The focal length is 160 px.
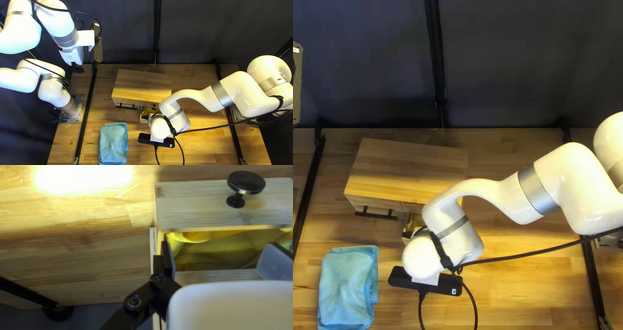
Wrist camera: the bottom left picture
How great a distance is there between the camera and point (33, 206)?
0.707 feet

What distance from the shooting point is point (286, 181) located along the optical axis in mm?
174

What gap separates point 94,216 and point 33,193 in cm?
7.7

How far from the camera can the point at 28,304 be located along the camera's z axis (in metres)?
0.563

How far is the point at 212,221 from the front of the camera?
145 mm

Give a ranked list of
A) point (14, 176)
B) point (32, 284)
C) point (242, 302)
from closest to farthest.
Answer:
point (242, 302), point (14, 176), point (32, 284)

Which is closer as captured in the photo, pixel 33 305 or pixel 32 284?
pixel 32 284

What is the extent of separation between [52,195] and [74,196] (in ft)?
0.086

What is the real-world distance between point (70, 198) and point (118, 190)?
63mm

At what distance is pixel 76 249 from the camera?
0.302 meters

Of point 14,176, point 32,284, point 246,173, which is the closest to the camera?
point 246,173

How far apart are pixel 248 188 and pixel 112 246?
22.4cm

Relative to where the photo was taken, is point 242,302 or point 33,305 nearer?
point 242,302

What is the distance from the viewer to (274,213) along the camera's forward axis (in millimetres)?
149

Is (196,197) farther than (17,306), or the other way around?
(17,306)

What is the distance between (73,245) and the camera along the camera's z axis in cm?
29.0

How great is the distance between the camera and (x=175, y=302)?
0.232 ft

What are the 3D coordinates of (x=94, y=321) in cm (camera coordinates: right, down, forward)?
(-18.5, 25.8, 58.1)

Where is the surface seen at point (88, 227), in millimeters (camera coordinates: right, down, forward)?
(-91, -34, 253)

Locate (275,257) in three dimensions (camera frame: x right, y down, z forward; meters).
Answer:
(0.101, 0.006, 0.125)

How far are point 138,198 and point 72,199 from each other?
0.084 m

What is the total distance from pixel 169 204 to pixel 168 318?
0.116 metres

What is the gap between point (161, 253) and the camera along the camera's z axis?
12.8 cm
